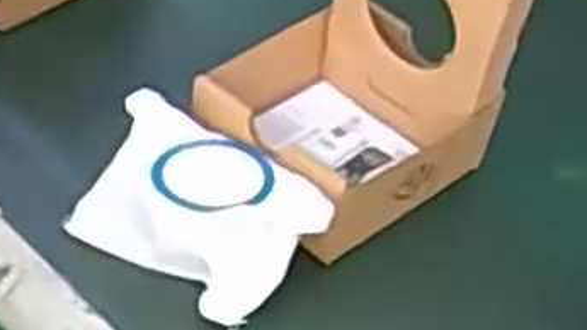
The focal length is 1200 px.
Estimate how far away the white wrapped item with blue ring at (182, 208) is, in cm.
54.2
